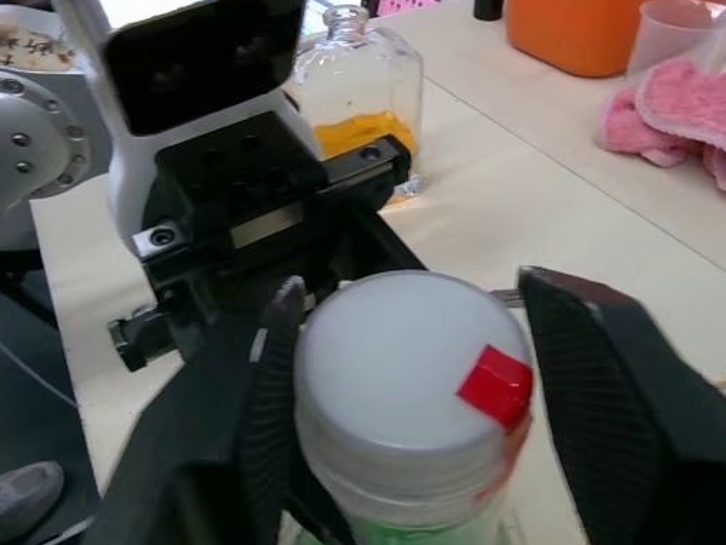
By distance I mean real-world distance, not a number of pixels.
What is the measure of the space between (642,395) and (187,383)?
0.051m

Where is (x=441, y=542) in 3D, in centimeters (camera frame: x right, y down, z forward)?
(1.2, 4.3, 9.0)

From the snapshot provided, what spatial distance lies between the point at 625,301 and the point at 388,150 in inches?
3.23

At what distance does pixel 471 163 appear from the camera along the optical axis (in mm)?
457

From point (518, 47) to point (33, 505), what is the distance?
102.2 cm

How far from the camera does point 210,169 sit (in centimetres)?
13.0

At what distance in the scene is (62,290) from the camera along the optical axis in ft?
1.194

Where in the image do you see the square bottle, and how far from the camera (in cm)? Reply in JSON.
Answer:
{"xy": [363, 104], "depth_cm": 36.0}

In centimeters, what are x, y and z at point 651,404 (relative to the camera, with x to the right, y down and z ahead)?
(3.1, 1.4, 6.1)

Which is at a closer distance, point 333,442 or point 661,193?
point 333,442

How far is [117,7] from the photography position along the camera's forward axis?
0.274 ft

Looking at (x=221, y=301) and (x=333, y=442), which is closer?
(x=333, y=442)

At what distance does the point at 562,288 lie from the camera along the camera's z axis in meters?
0.086

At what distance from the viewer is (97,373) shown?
1.040 ft

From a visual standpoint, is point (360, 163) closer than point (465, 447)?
No

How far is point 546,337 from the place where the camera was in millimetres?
91

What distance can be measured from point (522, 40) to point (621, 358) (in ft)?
1.978

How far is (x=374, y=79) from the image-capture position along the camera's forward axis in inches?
13.98
